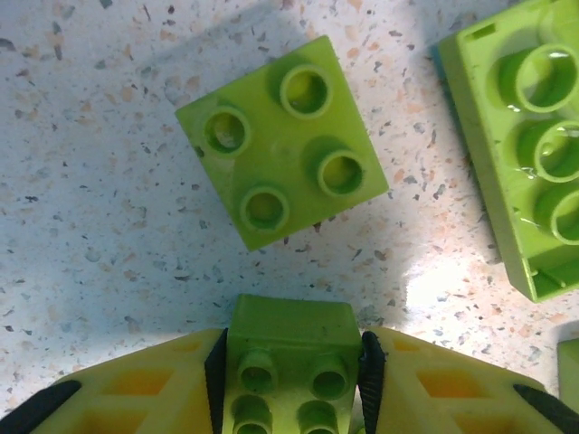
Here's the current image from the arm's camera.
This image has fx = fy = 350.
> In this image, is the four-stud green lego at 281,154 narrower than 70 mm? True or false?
True
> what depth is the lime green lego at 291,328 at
Maybe 85 mm.
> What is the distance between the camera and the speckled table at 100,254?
Close to 94 mm.
